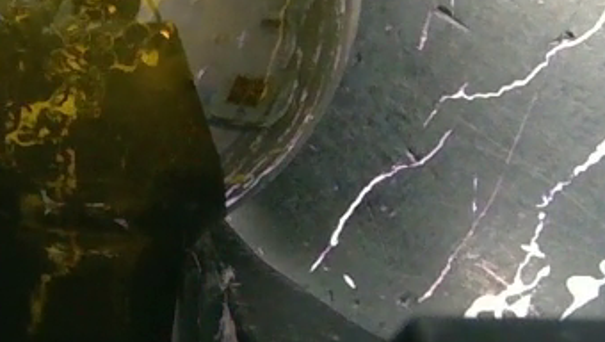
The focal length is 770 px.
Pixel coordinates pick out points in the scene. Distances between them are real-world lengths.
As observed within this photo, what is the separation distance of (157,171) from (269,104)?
0.01 m

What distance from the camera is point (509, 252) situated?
0.709 feet

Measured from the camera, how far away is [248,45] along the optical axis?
84 millimetres

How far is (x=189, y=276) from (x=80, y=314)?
16 mm

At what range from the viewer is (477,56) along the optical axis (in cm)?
20.3

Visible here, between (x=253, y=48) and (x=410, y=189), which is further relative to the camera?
(x=410, y=189)

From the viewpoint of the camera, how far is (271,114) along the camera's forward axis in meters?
0.09

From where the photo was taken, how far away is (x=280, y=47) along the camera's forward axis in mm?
87

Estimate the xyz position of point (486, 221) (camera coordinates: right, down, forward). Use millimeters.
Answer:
(46, 13, 215)

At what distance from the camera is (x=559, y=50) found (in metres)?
0.20

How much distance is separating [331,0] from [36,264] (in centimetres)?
4.9

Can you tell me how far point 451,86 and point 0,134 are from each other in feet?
0.47

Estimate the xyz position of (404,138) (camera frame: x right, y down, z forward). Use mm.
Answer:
(25, -9, 212)

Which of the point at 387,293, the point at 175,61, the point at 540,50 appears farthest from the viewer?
the point at 387,293

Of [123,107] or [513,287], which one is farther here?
[513,287]

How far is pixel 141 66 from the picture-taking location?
0.08m

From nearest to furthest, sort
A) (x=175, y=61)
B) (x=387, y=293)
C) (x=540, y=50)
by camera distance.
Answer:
(x=175, y=61) < (x=540, y=50) < (x=387, y=293)

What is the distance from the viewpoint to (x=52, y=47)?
7.7cm

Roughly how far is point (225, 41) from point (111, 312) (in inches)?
1.61

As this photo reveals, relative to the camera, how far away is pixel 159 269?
0.10m

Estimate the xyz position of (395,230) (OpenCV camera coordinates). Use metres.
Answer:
(0.024, 0.016, 0.219)

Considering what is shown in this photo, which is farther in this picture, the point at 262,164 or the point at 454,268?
the point at 454,268

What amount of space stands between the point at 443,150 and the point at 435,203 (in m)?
0.01
